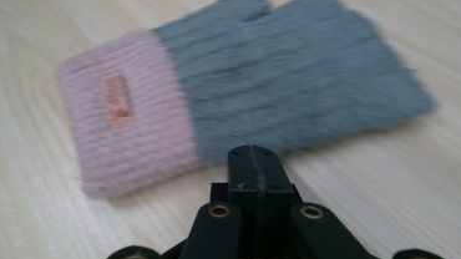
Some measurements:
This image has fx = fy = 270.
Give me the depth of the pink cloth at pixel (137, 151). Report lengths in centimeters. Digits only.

11.6

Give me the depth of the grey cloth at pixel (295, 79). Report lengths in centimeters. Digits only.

12.0

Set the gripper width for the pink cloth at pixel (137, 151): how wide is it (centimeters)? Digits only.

5.2

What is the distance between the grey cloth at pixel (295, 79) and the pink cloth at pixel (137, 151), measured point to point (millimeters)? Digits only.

76

